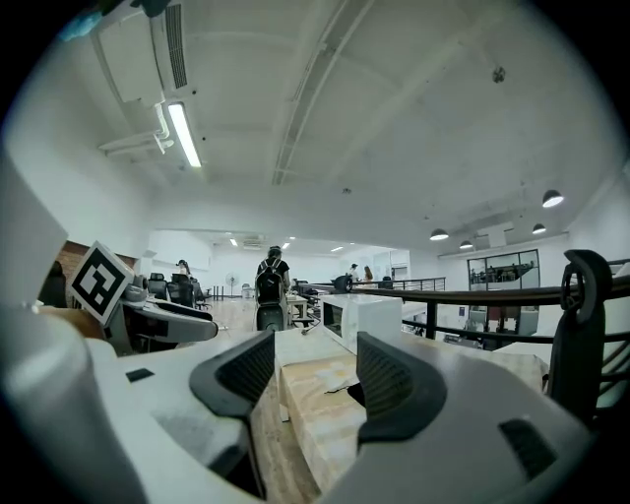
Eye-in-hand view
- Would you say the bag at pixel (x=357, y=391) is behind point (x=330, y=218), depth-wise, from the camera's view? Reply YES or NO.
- NO
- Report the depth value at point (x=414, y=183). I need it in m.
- approx. 2.90 metres
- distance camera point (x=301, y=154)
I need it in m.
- approx. 2.45 metres
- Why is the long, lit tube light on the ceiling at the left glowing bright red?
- It isn't red; the light is glowing white.
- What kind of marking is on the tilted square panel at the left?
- It has a bold black-and-white blocky pattern, like a printed square marker.
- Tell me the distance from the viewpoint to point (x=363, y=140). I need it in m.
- approx. 2.11 metres
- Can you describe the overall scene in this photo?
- This is a wide, fisheye view of a bright indoor space with white walls and a white ceiling. A gripper's dark fingers are in the foreground, with a table just beyond them. Farther back there are chairs, a few people and a dark railing on the right.
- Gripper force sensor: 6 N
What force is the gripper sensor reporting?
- 6 N
